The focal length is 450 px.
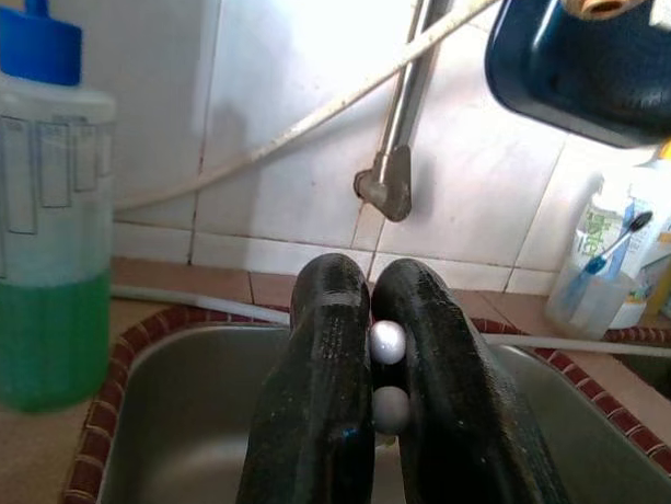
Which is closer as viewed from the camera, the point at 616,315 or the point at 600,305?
the point at 600,305

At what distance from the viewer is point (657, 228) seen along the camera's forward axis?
476 millimetres

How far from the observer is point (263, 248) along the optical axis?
0.44m

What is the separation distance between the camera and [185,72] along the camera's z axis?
0.36 metres

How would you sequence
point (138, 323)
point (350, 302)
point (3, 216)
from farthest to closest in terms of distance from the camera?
point (138, 323) > point (3, 216) > point (350, 302)

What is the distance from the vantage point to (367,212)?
45.8cm

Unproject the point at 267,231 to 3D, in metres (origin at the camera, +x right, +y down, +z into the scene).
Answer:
(-0.067, -0.020, 0.438)

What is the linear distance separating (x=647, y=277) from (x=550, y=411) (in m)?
0.21

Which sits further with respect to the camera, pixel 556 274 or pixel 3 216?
pixel 556 274

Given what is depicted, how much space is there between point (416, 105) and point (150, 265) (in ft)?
0.96

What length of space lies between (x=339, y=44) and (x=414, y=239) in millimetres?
215

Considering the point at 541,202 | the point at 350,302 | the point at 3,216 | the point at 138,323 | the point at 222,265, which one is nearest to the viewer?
the point at 350,302

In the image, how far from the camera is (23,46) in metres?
0.18

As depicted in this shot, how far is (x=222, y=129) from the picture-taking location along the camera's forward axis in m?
0.39

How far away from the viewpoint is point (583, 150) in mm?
499

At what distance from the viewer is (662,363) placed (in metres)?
0.55

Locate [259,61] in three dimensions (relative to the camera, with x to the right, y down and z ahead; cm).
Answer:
(-6.4, -16.1, 37.1)

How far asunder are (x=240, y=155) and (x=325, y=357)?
0.36 metres

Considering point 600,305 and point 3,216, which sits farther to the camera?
point 600,305

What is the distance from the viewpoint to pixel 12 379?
233mm

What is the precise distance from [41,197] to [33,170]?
0.01 m

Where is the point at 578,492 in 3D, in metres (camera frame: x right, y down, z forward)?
(0.221, 0.219, 0.391)

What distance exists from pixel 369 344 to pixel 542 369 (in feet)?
1.40
